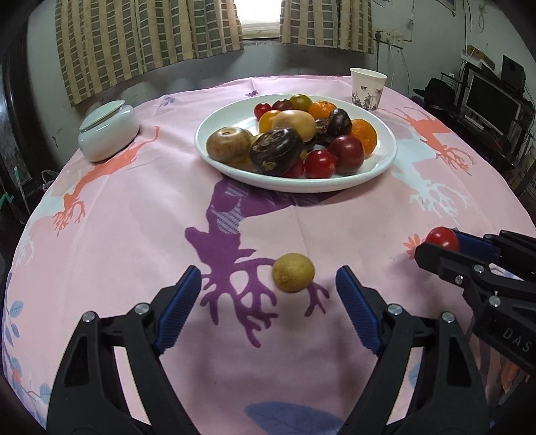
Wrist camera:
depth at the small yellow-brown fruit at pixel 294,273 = 5in.
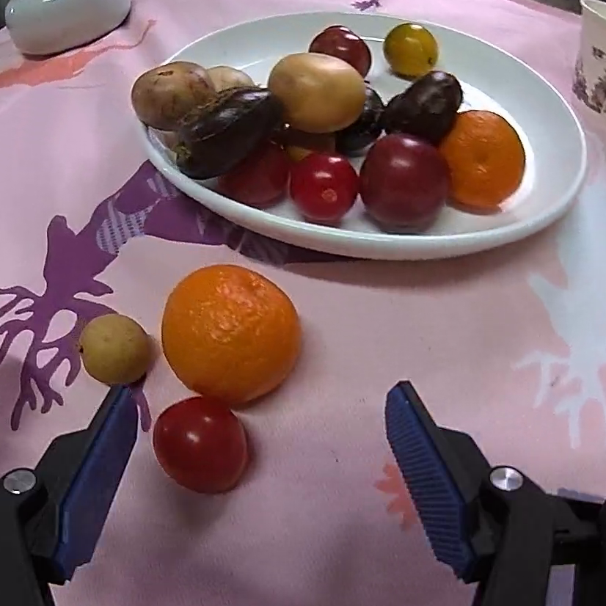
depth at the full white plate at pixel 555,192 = 7in.
